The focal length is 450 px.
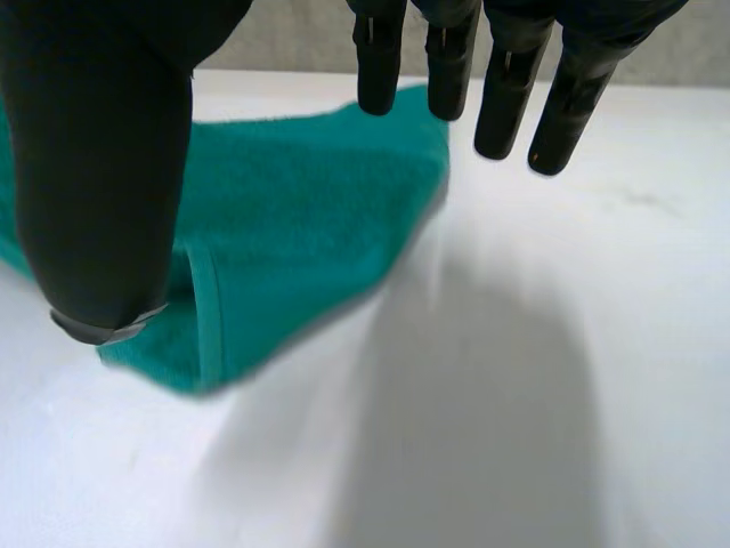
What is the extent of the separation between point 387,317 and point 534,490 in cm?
9.1

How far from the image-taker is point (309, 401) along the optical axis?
16.5cm

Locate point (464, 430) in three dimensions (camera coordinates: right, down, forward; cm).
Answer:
(3.6, 5.5, 15.5)

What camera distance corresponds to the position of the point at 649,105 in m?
0.508

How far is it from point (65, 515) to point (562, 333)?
7.51 inches

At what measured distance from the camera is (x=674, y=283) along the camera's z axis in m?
0.223

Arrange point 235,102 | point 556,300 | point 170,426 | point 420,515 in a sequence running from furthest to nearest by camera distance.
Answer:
point 235,102
point 556,300
point 170,426
point 420,515

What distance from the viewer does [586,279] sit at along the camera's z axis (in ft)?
0.746

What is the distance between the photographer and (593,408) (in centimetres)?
16.2

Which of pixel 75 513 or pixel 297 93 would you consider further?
pixel 297 93

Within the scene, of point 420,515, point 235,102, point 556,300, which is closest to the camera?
point 420,515

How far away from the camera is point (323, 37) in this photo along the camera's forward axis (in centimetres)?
65.1

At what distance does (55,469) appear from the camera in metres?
0.143

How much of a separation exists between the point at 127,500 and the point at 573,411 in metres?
0.151

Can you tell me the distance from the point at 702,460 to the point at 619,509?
0.125ft

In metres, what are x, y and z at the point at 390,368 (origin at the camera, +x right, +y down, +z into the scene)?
(0.012, 0.039, 0.178)

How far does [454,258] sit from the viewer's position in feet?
0.798

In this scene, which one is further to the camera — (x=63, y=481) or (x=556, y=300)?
(x=556, y=300)

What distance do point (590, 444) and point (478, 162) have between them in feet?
0.825

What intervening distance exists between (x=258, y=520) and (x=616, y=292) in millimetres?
188

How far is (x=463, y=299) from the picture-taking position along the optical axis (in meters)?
0.214

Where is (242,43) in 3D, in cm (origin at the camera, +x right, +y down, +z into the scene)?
(-18.1, -34.6, 68.3)
